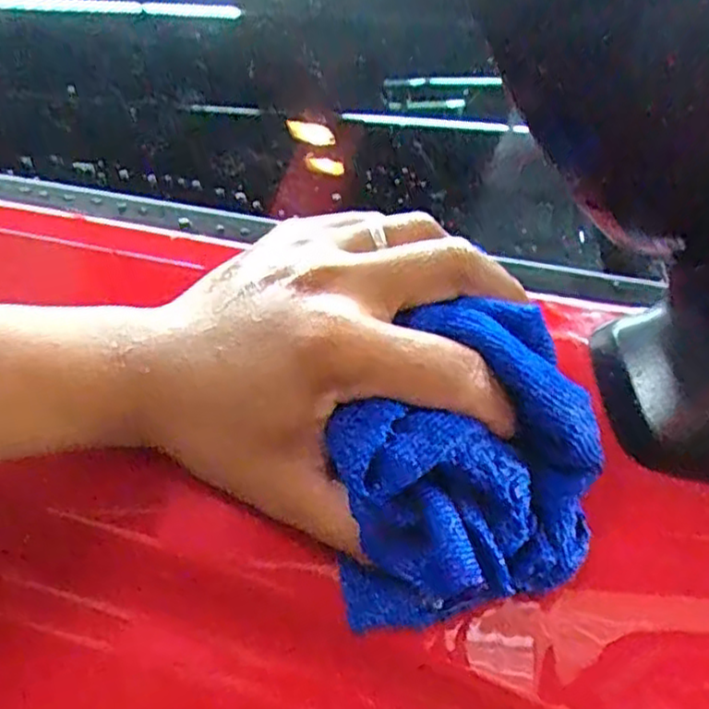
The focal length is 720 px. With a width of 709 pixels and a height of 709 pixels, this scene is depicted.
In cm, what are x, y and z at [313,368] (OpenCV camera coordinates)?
(-1.4, 0.5, 23.6)

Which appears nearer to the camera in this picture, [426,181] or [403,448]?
[403,448]

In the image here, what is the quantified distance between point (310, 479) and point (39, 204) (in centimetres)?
26.1

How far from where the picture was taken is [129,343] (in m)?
0.268

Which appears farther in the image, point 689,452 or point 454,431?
point 689,452

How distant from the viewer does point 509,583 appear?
25.6cm

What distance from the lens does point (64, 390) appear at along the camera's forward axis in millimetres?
252

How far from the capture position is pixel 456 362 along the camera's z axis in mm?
237

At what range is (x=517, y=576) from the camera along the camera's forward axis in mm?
258

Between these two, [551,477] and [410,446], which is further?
[551,477]

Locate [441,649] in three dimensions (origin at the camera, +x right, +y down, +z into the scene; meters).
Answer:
(0.033, 0.110, 0.267)

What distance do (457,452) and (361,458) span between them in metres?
0.033

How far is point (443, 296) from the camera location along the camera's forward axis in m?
0.256

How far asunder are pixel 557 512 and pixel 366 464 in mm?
80

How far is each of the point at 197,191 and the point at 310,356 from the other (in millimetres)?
218

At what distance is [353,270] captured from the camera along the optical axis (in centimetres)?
25.2

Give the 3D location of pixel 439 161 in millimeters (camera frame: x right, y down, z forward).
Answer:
(46, -104, 385)

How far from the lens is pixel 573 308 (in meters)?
0.331

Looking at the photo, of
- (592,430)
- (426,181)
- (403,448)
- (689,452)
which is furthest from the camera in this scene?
(426,181)

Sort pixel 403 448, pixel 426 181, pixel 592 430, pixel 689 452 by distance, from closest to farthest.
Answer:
pixel 403 448
pixel 592 430
pixel 689 452
pixel 426 181

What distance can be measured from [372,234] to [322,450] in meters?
0.084

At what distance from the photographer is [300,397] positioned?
0.792 feet

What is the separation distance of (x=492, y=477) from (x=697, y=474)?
97mm
